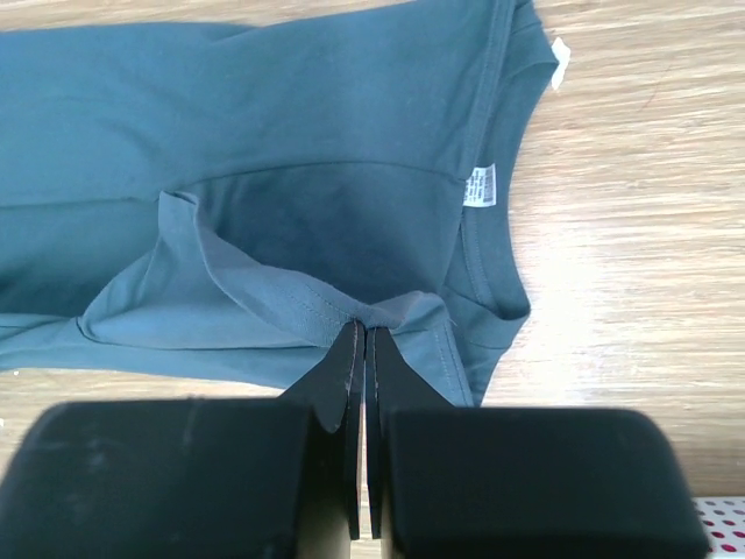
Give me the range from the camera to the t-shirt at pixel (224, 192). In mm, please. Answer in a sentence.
The camera sees the t-shirt at pixel (224, 192) at a depth of 323 millimetres.
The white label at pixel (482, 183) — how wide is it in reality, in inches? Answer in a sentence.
A gripper closing on the white label at pixel (482, 183) needs an opening of about 0.7 inches.
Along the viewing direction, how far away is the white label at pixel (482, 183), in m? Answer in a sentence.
Relative to the camera, the white label at pixel (482, 183) sits at a depth of 0.292 metres.
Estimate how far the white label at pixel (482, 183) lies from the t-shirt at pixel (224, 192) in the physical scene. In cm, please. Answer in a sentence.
distance from the t-shirt at pixel (224, 192) to the white label at pixel (482, 183) is roughly 17.8 centimetres
